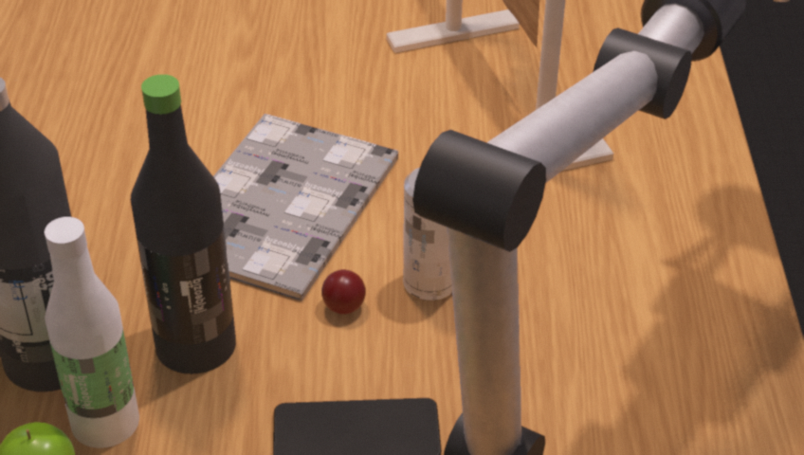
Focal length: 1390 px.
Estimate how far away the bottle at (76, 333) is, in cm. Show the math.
Actual span ≈ 5.8 cm
Edges: (50, 340), (121, 323)
Span in the image = √((121 - 50)² + (340 - 323)²) = 73 px
Depth = focal length × actual span / span in the image = 1390 × 5.8 / 73 = 110.4 cm
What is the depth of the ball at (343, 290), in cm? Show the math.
Actual span ≈ 4.1 cm
Edges: (343, 269), (343, 313)
Span in the image = 313 - 269 = 44 px
Depth = focal length × actual span / span in the image = 1390 × 4.1 / 44 = 129.5 cm
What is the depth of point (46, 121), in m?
1.549
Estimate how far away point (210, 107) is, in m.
1.570
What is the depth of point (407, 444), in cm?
120.7
